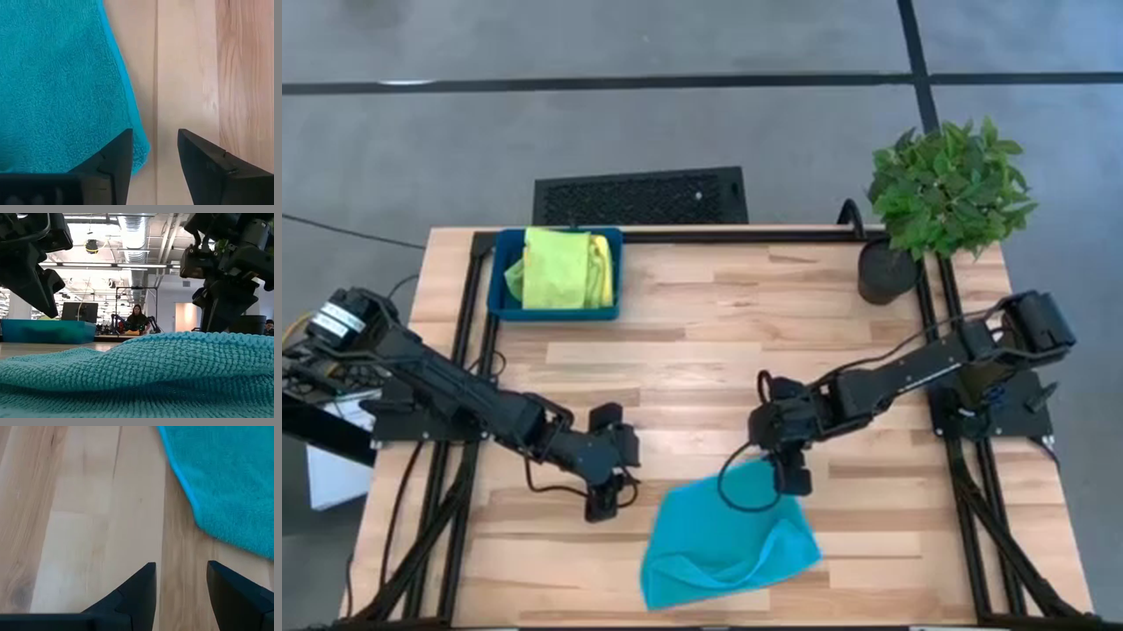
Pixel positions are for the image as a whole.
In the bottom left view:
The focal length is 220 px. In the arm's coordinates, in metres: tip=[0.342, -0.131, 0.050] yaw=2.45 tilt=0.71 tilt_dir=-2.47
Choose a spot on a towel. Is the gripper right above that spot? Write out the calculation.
Towel: pixel (265, 486)
Spot straight below the gripper: (161, 584)
Offset right in the picture ~ 0.097 m
Offset up in the picture ~ 0.090 m
Picture right, in the arm's axes = (cos(yaw), sin(yaw)) = (cos(2.45), sin(2.45)) = (-0.770, 0.638)
Picture up, in the arm's axes = (-sin(yaw), cos(yaw)) = (-0.638, -0.770)
Move = offset right * picture right + offset up * picture up = 0.097 * (-0.770, 0.638) + 0.090 * (-0.638, -0.770) = (-0.132, -0.007) m
New position = tip + move = (0.342, -0.131) + (-0.132, -0.007) = (0.210, -0.138) m
Length of the move = sqrt((-0.132)**2 + (-0.007)**2) = 0.132 m
Lined up (within 0.02 m)? 0.132 >= 0.02, so no
